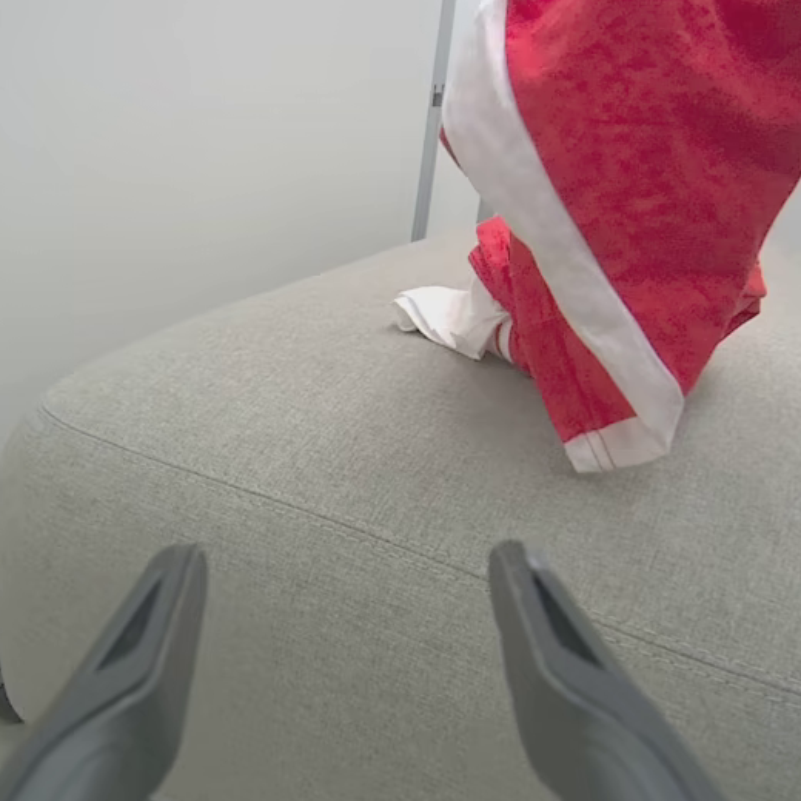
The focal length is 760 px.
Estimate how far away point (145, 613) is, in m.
0.092
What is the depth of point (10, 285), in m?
0.712
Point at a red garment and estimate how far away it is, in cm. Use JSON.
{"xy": [647, 90], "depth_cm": 25.0}
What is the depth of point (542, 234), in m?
0.285
